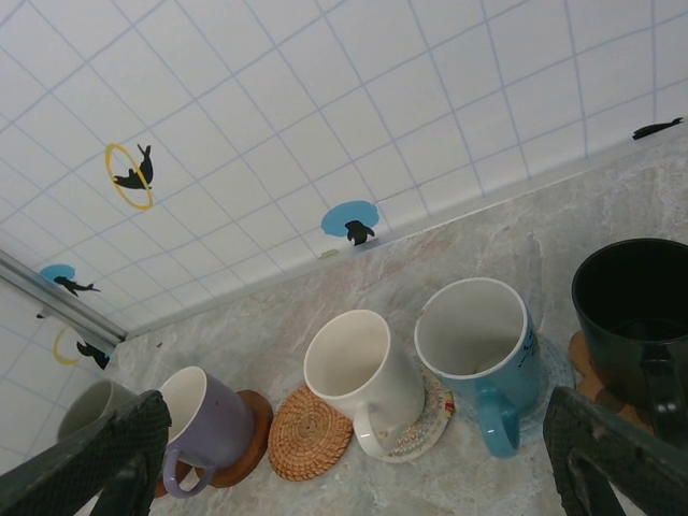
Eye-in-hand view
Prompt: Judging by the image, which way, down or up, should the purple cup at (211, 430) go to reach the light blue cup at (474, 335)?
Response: Up

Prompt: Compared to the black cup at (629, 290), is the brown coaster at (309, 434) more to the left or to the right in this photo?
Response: Left

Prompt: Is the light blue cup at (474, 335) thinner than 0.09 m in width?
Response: Yes

